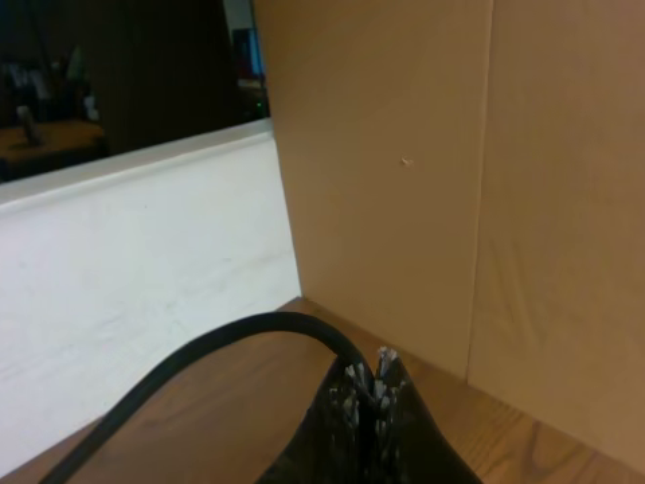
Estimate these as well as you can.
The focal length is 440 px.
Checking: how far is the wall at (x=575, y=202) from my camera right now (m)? 0.469 metres
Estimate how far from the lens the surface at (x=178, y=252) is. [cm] 74.1 centimetres
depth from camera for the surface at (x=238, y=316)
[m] 0.868 metres
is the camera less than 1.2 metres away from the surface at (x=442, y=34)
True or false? True
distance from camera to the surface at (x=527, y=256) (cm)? 54.0 centimetres
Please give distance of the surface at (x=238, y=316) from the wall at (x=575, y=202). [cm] 62.9 centimetres
